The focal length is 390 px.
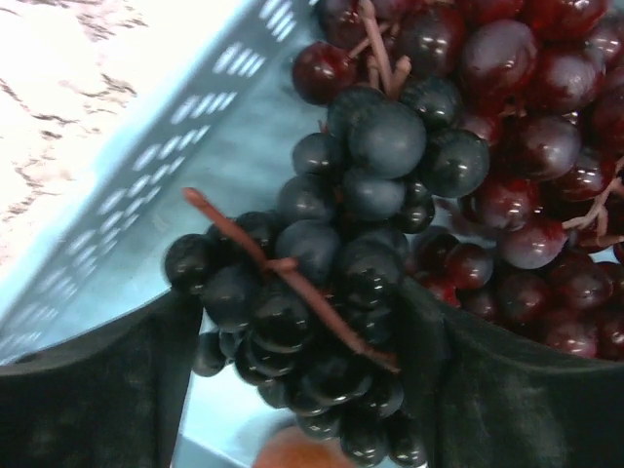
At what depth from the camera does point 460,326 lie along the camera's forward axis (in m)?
0.09

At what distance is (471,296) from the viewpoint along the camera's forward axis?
15.1 cm

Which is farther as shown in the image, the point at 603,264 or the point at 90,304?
the point at 90,304

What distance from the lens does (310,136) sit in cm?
12.2

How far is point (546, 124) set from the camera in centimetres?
10.5

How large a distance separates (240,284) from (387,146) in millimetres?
51

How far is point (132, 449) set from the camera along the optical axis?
0.09 meters

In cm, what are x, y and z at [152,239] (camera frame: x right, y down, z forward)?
(-7.2, 0.2, 17.0)

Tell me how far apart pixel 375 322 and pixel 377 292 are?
0.01 metres

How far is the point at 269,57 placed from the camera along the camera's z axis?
5.17 inches

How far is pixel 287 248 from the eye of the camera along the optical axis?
3.80 inches

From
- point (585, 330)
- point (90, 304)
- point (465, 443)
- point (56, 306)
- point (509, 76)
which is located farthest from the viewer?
point (90, 304)

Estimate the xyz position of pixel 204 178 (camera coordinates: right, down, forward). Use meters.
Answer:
(-0.046, -0.024, 0.161)

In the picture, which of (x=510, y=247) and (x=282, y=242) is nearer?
(x=282, y=242)

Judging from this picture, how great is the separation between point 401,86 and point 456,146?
1.05 inches

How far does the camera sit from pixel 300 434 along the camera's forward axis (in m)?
0.20

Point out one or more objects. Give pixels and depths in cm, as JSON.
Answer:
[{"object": "grapes", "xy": [363, 162], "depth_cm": 9.7}]

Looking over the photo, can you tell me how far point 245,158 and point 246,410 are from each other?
0.462ft
